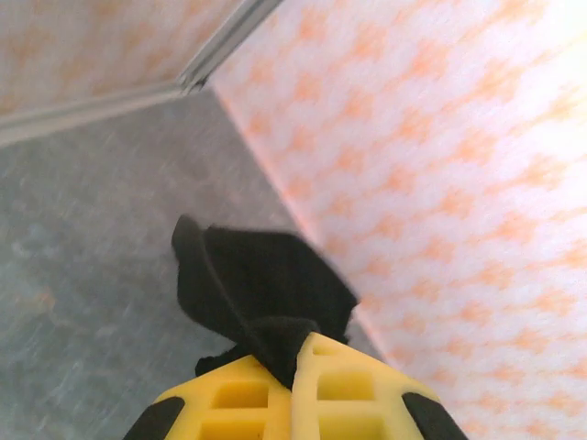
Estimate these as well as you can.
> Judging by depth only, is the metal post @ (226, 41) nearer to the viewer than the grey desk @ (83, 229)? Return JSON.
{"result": false}
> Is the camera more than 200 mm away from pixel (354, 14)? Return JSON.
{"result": true}
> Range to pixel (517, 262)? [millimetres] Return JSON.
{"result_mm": 573}
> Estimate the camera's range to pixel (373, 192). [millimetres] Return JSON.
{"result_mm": 641}
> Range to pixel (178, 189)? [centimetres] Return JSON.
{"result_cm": 55.4}
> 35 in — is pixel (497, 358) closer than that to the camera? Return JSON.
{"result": true}
